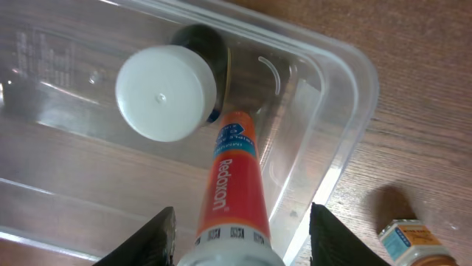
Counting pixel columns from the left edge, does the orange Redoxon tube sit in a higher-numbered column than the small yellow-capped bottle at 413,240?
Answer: no
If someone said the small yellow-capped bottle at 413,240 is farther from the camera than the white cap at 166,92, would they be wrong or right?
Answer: right
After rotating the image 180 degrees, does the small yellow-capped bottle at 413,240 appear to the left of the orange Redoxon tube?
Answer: yes
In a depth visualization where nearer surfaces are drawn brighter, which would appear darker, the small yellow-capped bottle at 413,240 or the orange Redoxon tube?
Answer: the small yellow-capped bottle
